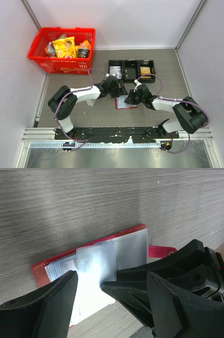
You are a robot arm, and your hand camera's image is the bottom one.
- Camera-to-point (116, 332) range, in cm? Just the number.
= 28
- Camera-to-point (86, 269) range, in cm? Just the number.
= 17
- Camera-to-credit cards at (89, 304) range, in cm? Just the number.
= 19
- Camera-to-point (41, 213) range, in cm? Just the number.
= 14
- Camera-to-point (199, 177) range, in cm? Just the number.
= 27
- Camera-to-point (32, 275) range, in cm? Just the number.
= 15
